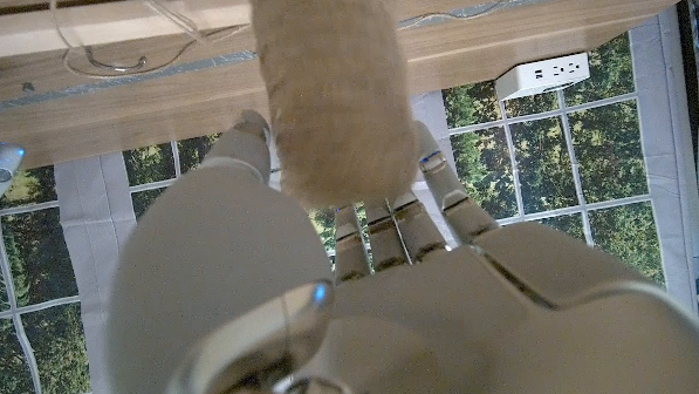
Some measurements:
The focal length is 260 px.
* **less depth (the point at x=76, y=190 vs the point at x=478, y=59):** the point at x=478, y=59
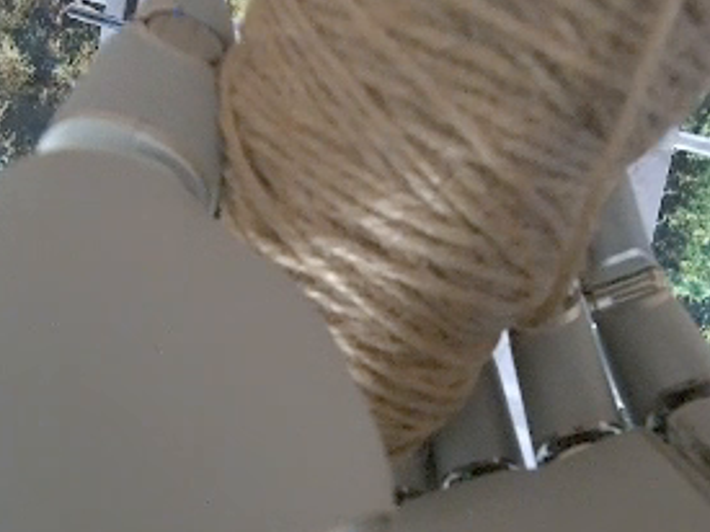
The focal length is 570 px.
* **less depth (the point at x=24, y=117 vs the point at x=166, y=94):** the point at x=166, y=94
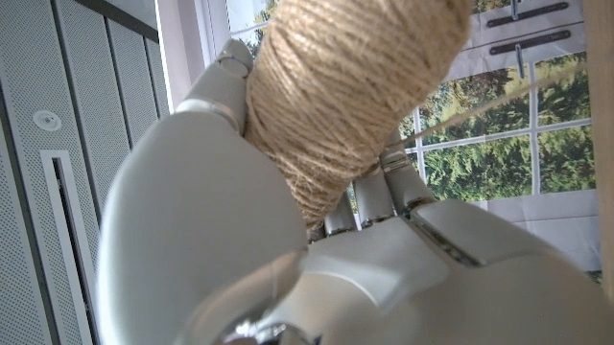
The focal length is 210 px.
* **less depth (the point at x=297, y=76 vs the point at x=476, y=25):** the point at x=297, y=76
